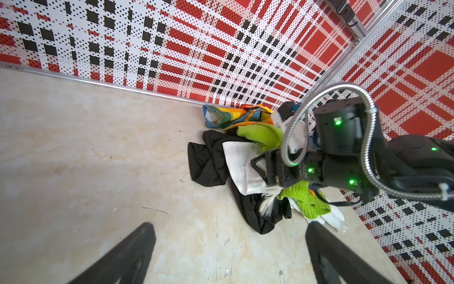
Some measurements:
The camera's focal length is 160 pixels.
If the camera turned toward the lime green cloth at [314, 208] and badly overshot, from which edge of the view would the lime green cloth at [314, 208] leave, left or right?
left

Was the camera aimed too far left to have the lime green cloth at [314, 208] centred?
yes

